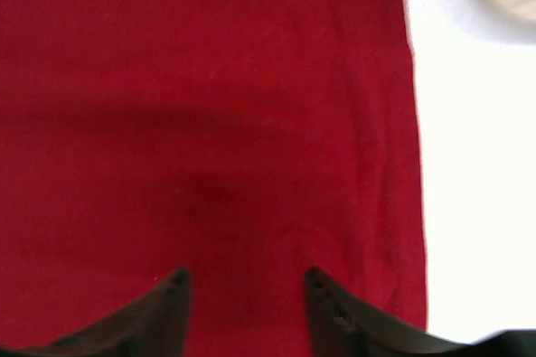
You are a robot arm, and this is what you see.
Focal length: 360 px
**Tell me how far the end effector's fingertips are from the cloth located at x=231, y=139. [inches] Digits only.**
3.2

